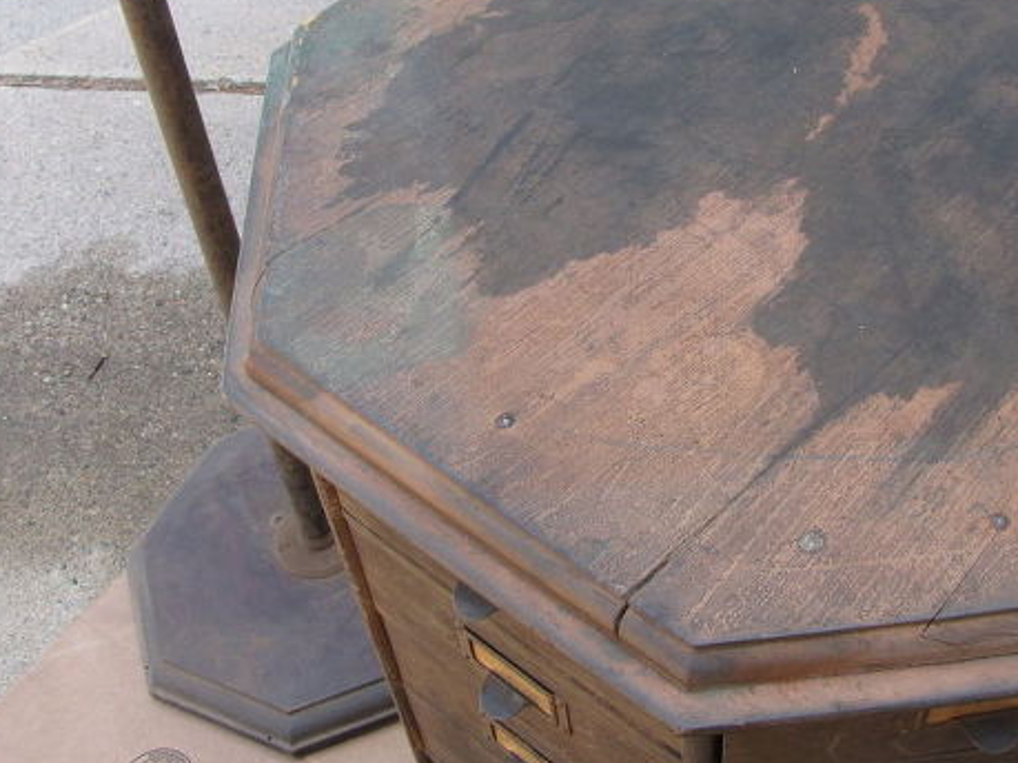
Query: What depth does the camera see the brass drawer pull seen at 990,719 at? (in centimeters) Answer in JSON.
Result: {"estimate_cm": 92.3}
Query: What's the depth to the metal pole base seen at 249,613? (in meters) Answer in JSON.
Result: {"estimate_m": 1.548}
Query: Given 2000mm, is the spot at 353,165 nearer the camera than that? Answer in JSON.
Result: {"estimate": true}
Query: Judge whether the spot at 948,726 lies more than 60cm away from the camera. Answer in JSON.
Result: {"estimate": true}
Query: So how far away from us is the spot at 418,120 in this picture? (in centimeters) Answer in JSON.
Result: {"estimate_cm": 108.5}
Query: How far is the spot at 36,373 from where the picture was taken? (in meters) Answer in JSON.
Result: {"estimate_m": 1.825}
